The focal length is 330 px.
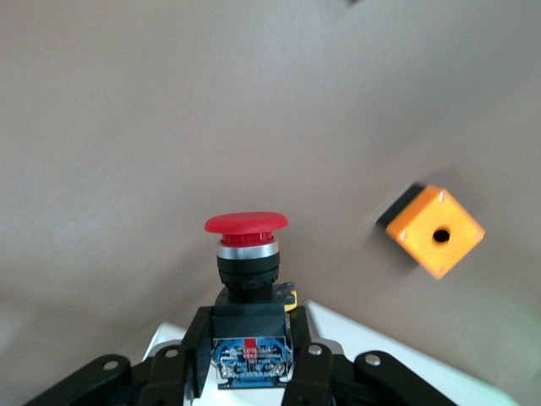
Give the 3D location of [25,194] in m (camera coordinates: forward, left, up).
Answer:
(0.380, 0.290, 0.012)

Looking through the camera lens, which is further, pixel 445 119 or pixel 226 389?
pixel 445 119

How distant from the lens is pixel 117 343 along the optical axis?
0.435 metres

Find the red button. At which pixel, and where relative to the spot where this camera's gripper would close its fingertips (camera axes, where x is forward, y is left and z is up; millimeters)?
(246, 253), offset (-12, 1, 37)

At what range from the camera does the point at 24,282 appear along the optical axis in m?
0.405

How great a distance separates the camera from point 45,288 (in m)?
0.409

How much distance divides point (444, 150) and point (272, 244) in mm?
341

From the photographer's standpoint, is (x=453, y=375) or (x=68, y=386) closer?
(x=68, y=386)

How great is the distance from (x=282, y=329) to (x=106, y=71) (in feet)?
1.135

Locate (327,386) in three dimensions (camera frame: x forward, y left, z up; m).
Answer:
(0.093, -0.016, -0.052)

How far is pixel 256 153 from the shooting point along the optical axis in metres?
0.391

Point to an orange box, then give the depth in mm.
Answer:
(434, 231), 363 mm

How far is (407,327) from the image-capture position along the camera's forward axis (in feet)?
1.526

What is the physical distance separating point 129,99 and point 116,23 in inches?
3.09

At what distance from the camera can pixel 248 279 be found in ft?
0.505

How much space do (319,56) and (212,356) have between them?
13.17 inches

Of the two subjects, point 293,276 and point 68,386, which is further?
point 293,276

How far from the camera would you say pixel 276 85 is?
0.374 m

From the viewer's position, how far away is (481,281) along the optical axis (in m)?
0.457
